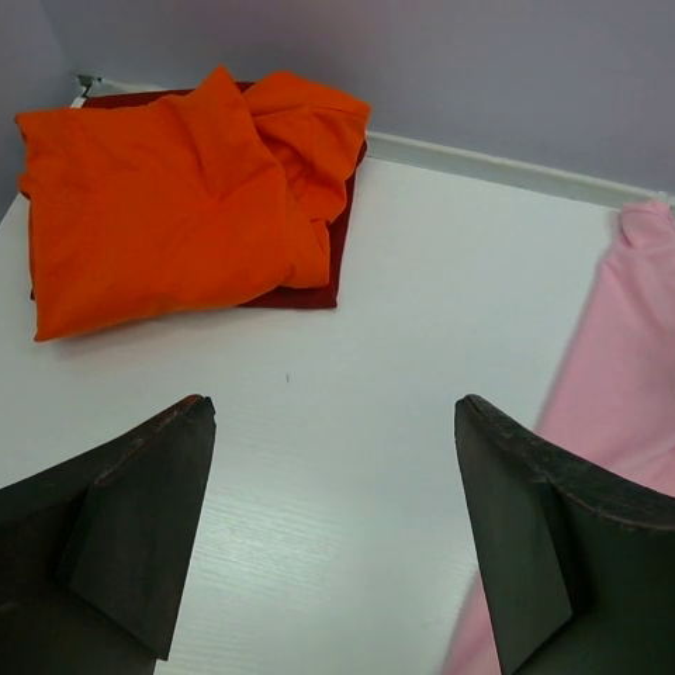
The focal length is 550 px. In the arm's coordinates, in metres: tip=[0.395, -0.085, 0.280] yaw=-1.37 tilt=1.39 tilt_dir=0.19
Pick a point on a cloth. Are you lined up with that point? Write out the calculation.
Cloth: pixel (198, 200)
Where the gripper would land if lowered vertically: (315, 550)
Gap right in the image ≈ -0.104 m
Gap up in the image ≈ 0.257 m
Image right, in the arm's axes = (cos(yaw), sin(yaw)) = (cos(-1.37), sin(-1.37)) = (0.199, -0.980)
Image up, in the arm's axes = (-sin(yaw), cos(yaw)) = (0.980, 0.199)
Move = gap right × image right + gap up × image up = -0.104 × (0.199, -0.980) + 0.257 × (0.980, 0.199) = (0.231, 0.153) m
New position = tip + move = (0.395, -0.085) + (0.231, 0.153) = (0.626, 0.068) m
Distance to move = √(0.231² + 0.153²) = 0.277 m
Lined up (within 0.02 m)? 0.277 ≥ 0.02, so no
